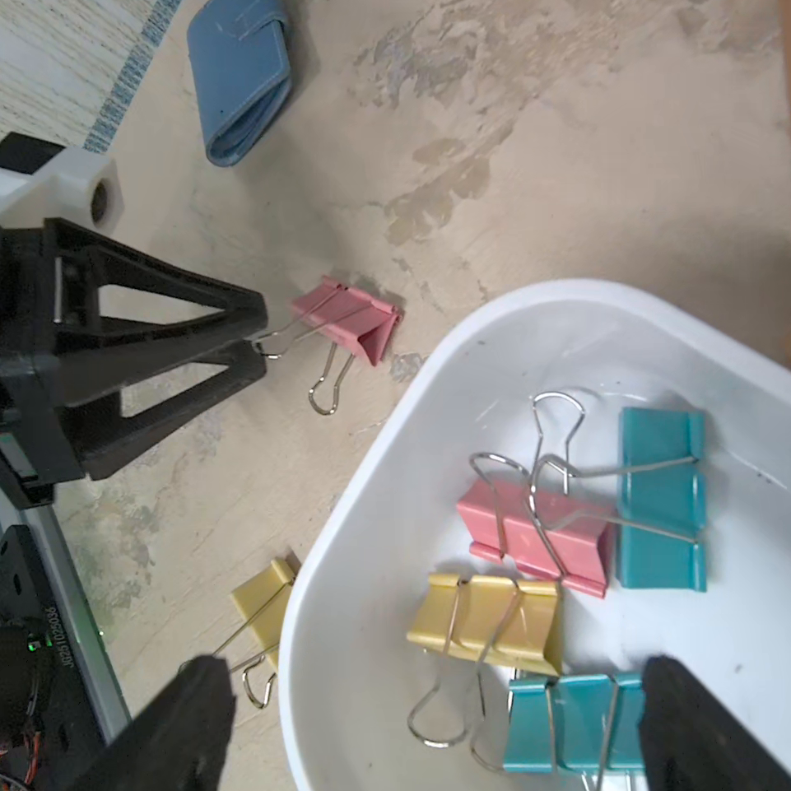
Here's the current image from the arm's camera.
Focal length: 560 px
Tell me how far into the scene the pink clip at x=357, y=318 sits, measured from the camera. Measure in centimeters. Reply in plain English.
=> The estimated depth of the pink clip at x=357, y=318 from the camera is 25.8cm.
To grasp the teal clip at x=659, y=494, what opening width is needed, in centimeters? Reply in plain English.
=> A grasp on the teal clip at x=659, y=494 requires a jaw opening of about 2.6cm.
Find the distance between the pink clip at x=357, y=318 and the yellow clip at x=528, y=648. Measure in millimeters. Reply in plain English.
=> The direct distance between the pink clip at x=357, y=318 and the yellow clip at x=528, y=648 works out to 148mm.
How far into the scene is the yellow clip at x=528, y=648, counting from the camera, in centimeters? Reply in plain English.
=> From the lens, the yellow clip at x=528, y=648 is about 18.1cm away.
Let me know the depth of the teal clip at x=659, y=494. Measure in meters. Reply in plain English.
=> The teal clip at x=659, y=494 has a depth from the camera of 0.169m.
